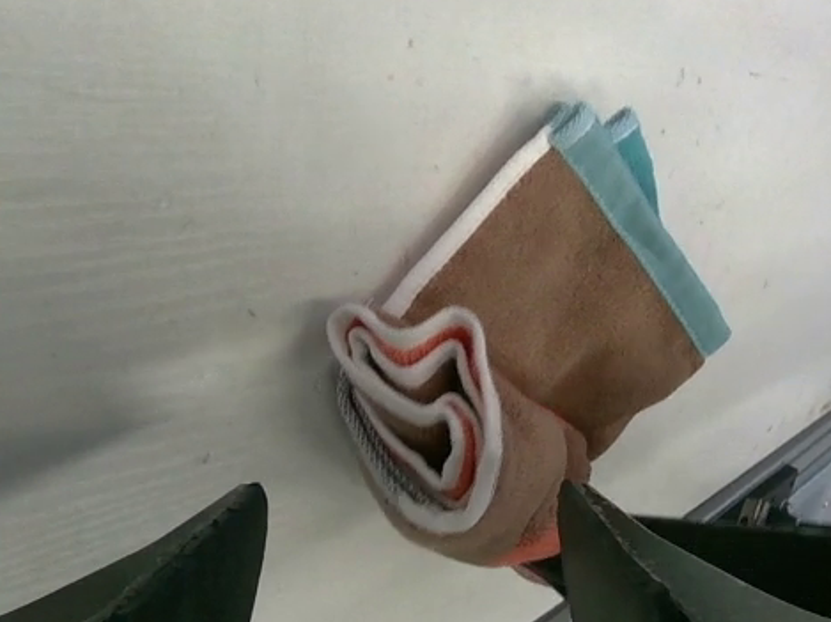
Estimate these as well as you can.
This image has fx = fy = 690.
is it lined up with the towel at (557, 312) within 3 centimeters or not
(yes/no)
no
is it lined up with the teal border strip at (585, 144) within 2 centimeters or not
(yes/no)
no
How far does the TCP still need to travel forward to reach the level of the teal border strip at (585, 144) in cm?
11.1
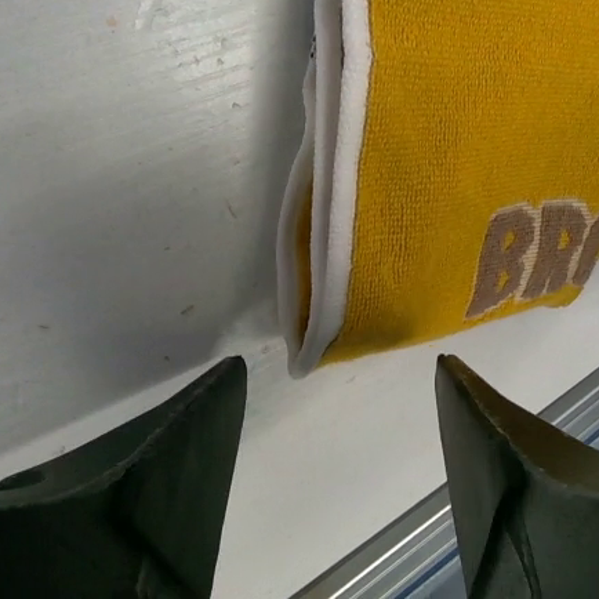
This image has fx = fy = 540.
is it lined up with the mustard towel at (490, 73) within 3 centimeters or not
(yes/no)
no
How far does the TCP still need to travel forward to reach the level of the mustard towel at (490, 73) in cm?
4.4
